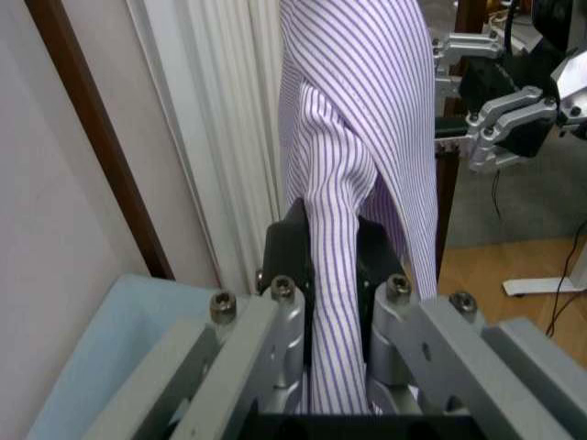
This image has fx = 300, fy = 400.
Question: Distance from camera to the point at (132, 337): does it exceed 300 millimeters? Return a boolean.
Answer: True

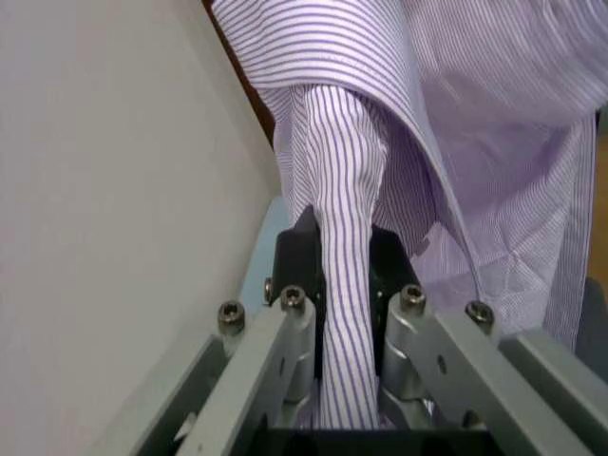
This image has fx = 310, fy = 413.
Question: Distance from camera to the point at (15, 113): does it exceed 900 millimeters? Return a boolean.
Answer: False

